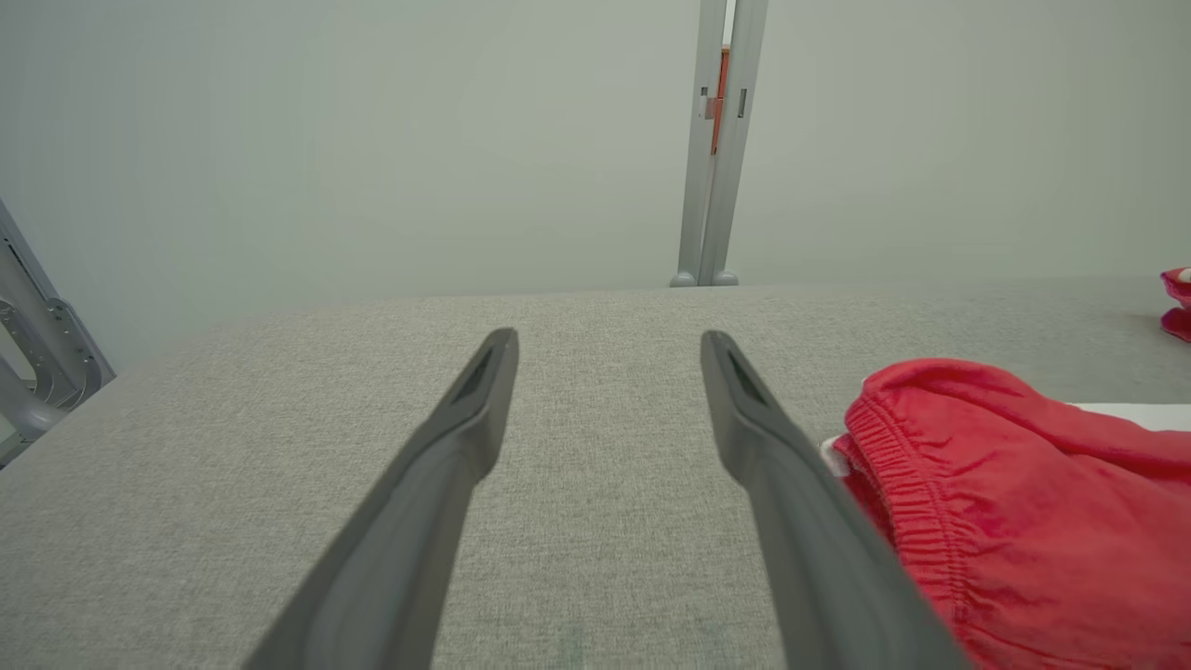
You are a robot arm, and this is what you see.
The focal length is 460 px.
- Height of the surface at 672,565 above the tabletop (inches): 0
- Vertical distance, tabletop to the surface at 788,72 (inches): 5
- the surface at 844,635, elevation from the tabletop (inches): 5
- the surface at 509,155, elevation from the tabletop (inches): 2
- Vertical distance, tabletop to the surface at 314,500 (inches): 0
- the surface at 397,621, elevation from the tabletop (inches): 5
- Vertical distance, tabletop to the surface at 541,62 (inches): 6
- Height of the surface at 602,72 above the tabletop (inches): 6
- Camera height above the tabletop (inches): 7
